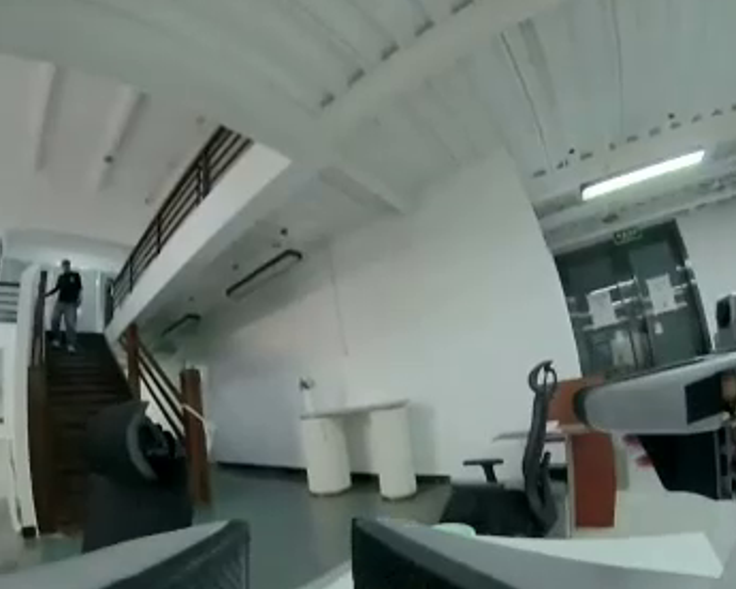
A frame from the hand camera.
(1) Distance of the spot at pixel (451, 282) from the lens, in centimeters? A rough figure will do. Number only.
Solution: 276
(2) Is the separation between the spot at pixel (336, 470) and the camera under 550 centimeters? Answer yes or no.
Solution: yes
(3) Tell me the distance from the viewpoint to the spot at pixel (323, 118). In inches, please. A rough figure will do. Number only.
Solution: 81
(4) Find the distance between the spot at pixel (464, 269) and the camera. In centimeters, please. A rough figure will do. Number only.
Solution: 272
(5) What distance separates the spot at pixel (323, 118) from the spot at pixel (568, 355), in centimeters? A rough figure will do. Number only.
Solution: 229
